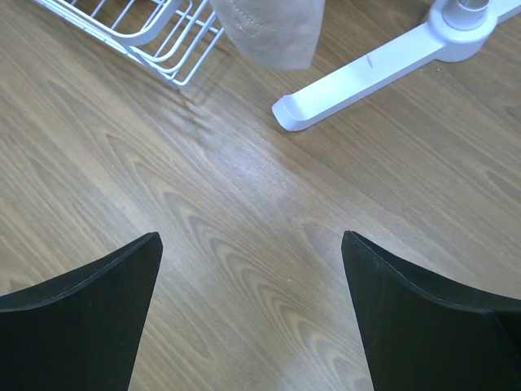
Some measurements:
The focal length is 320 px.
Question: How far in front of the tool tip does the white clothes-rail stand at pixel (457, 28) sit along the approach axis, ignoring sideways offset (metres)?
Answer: Approximately 0.205 m.

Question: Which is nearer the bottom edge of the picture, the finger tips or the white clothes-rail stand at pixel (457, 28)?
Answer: The finger tips are nearer the bottom of the picture than the white clothes-rail stand at pixel (457, 28).

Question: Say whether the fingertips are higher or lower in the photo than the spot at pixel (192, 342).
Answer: In the photo, the fingertips appear higher than the spot at pixel (192, 342).

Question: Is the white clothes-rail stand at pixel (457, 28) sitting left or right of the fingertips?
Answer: Right, that's it.

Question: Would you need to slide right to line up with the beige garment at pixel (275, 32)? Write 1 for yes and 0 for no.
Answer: 1

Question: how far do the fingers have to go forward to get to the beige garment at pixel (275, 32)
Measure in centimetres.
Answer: Around 8.2 cm forward.

